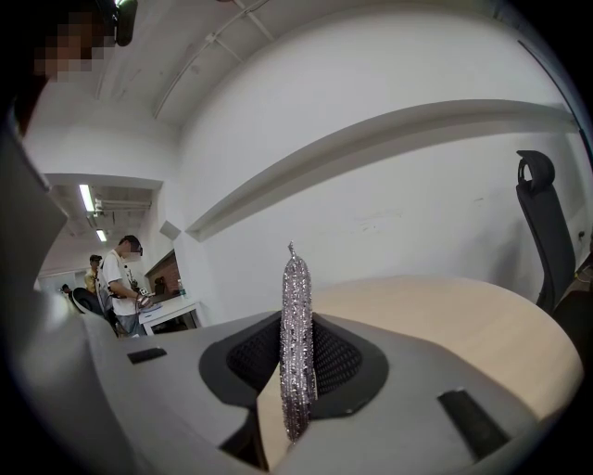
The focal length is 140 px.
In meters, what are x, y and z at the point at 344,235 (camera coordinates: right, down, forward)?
(0.245, -0.019, 0.731)

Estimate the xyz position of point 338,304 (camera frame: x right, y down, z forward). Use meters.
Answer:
(0.161, 0.265, 0.521)

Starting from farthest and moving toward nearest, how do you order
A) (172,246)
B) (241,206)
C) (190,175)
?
(172,246)
(190,175)
(241,206)

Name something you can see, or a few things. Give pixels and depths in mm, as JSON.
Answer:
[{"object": "glittery cloth", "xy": [295, 325], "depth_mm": 79}]

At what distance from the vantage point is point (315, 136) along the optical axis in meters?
0.590

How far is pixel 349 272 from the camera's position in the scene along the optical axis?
73.3 cm

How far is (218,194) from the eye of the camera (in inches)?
37.55

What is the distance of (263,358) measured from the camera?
0.223 ft

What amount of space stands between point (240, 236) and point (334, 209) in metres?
0.769

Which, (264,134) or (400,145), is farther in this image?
(264,134)

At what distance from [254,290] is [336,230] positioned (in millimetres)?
811

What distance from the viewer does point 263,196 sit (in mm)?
945

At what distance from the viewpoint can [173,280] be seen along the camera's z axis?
215.5cm

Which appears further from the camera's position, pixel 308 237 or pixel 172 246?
pixel 172 246

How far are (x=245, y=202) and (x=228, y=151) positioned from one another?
412 millimetres

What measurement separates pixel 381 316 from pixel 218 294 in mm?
1557

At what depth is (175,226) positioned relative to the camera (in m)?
1.218

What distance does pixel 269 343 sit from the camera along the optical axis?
7.5 centimetres
